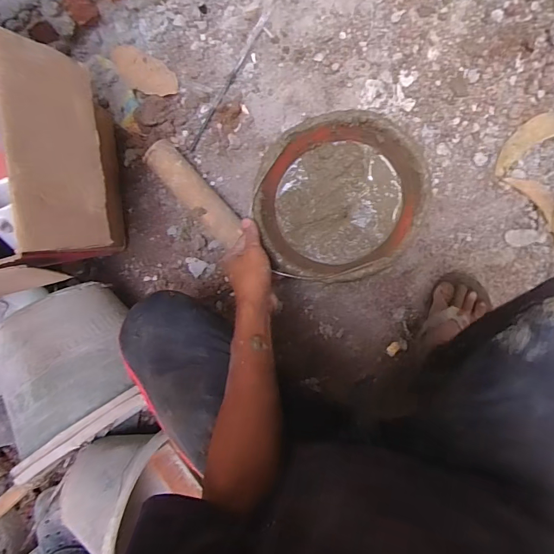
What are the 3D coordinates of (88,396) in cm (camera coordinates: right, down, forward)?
(-26.4, 16.7, 55.6)

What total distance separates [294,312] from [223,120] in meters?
0.381

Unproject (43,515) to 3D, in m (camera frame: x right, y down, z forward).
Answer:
(-0.453, 0.463, 0.771)

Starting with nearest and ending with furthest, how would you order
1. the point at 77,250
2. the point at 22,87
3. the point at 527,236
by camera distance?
the point at 22,87, the point at 77,250, the point at 527,236

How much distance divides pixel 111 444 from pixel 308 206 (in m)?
0.566

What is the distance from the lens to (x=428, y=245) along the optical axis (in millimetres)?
696

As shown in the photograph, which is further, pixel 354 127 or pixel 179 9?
pixel 179 9

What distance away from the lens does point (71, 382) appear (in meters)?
0.559

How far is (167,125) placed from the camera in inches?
29.36

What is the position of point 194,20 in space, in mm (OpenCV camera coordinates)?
(-153, -478, 738)

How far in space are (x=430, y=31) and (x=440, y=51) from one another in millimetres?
37

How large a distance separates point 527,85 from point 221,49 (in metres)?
0.527

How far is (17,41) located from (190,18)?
0.396 metres

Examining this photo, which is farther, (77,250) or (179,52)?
(179,52)

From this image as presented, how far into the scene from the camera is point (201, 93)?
0.735 meters

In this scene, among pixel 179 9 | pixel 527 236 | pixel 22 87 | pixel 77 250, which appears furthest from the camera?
pixel 179 9

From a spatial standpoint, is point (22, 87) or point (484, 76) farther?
point (484, 76)

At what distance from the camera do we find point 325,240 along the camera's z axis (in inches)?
24.70

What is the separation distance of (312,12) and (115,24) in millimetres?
367

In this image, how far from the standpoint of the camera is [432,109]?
678 millimetres

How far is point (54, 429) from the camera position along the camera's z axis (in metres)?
0.545

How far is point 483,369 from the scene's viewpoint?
35.5 cm

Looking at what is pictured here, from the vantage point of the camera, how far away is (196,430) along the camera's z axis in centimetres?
48.2
